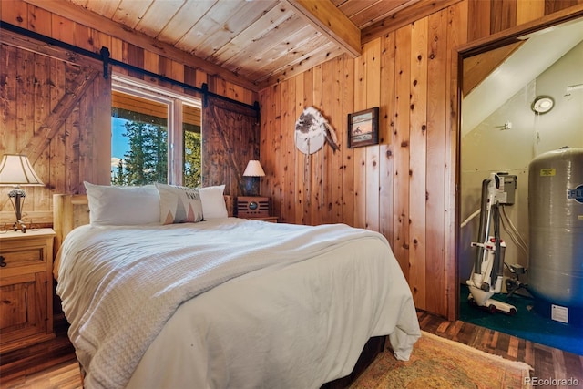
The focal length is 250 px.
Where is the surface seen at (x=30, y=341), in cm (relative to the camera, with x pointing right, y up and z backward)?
(-169, -95, -165)

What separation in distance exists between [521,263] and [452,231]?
4.70 ft

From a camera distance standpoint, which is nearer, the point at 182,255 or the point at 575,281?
the point at 182,255

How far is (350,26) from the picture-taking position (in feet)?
7.98

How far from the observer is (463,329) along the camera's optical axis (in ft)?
6.25

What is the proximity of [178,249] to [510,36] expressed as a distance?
2542 millimetres

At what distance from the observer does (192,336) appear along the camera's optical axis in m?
0.63

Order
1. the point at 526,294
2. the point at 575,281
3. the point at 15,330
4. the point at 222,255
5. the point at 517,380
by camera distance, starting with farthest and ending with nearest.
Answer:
the point at 526,294 > the point at 575,281 > the point at 15,330 > the point at 517,380 > the point at 222,255

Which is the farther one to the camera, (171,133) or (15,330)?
(171,133)

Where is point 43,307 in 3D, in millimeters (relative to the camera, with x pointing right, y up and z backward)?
(-1684, -766, -1728)

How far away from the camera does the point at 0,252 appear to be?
1.59 m

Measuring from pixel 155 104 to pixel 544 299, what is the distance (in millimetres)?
4170

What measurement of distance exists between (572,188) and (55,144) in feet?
14.0

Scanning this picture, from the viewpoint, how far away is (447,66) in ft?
6.80

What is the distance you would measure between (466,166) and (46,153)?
4.20 metres

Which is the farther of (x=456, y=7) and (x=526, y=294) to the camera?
(x=526, y=294)

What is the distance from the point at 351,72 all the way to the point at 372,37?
0.35 metres

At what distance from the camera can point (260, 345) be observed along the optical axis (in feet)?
2.45

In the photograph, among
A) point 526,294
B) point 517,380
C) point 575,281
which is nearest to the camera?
point 517,380

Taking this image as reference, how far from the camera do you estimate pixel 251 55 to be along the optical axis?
2.99m

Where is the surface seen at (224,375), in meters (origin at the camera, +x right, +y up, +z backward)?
(-0.18, -0.48, -0.67)

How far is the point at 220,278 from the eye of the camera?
750 mm

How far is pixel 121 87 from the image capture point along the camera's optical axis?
2580 millimetres
